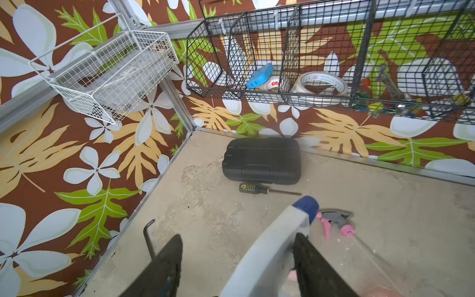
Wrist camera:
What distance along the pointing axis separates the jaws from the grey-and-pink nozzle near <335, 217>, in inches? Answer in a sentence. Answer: The approach-axis offset between the TCP and the grey-and-pink nozzle near <335, 217> is 10 inches.
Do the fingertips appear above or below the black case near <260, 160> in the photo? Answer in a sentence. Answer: The fingertips appear below the black case near <260, 160> in the photo.
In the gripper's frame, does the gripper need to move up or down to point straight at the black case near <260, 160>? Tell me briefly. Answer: Shift down.
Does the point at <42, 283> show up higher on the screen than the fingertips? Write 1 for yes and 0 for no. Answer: 0.
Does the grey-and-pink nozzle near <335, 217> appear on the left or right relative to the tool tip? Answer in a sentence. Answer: Relative to the gripper, the grey-and-pink nozzle near <335, 217> is on the right.
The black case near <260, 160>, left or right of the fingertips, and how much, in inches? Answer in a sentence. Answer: For the fingers to line up with the black case near <260, 160>, the hand should shift 3 inches right.
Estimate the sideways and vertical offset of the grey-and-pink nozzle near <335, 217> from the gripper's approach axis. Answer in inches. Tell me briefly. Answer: The gripper should go 10 inches right and 10 inches down.
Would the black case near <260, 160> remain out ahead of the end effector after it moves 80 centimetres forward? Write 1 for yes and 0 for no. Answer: 0
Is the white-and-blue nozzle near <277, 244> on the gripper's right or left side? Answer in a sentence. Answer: To center on the white-and-blue nozzle near <277, 244>, the arm must translate right.
